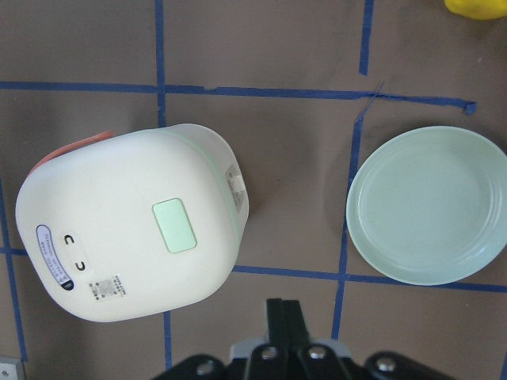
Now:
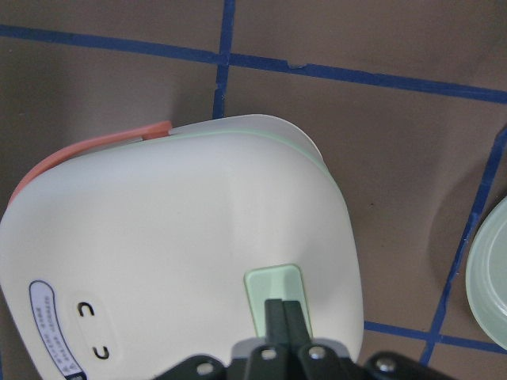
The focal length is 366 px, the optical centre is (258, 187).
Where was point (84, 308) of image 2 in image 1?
[68, 239]
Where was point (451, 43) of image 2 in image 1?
[310, 62]
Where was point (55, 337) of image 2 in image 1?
[53, 259]
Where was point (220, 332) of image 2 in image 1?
[145, 243]
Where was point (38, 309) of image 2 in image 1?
[42, 242]
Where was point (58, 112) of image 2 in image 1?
[51, 138]
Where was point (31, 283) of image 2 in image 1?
[37, 227]
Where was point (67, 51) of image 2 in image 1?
[54, 95]
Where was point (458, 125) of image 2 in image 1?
[326, 117]
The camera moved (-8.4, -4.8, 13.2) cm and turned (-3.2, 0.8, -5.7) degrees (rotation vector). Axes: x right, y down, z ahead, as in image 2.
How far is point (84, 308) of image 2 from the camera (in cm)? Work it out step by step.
Same point in image 1: (68, 239)
Lens distortion: small
With the camera's turn undone = (68, 239) rotated by (3.2, -0.8, 5.7) degrees = (59, 199)
Parallax in y = 199 − 308 = -109 px
Pixels from centre = 199 − 187 = 12 px
Depth = (focal length × move down − pixels from centre × move ahead) / parallax = (366 × (-4.8) − 12 × 13.2) / (-109) = (-1756.8 − 158.4) / (-109) = -1915.2 / (-109) = 17.6 cm
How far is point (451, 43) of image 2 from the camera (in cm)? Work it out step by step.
Same point in image 1: (310, 62)
Lens distortion: small
With the camera's turn undone = (310, 62) rotated by (3.2, -0.8, 5.7) degrees = (319, 45)
Parallax in x = 319 − 451 = -132 px
Pixels from centre = 319 − 258 = 61 px
Depth = (focal length × move right − pixels from centre × move ahead) / parallax = (366 × (-8.4) − 61 × 13.2) / (-132) = (-3074.4 − 805.2) / (-132) = -3879.6 / (-132) = 29.4 cm
